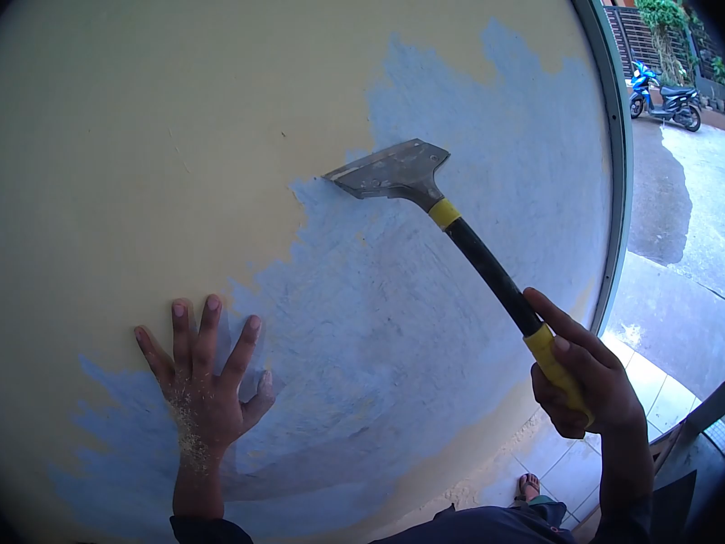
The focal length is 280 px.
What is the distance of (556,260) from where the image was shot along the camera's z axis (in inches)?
18.94

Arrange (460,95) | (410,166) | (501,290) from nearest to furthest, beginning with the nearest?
(501,290) → (410,166) → (460,95)

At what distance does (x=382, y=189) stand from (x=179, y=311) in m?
0.20

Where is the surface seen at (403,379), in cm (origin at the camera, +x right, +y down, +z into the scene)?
(5.8, 15.2, 37.0)

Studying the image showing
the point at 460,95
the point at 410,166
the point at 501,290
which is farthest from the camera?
the point at 460,95

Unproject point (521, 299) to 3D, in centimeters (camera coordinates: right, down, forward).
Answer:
(12.2, 2.2, 18.7)

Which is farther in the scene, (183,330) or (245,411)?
(245,411)

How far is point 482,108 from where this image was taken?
26.3 cm

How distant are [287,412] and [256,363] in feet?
0.30

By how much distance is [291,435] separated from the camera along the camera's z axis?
0.33 metres

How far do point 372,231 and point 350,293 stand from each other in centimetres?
6.5

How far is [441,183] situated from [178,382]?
1.070ft

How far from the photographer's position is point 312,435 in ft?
1.12

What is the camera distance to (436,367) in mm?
398

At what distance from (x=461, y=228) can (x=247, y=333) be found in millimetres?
198

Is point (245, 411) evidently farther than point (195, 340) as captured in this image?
Yes

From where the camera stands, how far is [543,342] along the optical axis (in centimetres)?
17.7

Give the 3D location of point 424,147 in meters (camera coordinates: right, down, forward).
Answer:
(0.058, -0.112, 0.231)

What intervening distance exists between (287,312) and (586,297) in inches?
39.59

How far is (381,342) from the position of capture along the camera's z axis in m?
0.32

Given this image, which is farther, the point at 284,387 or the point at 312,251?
the point at 284,387

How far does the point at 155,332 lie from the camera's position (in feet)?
0.65

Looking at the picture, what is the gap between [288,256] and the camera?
9.04 inches
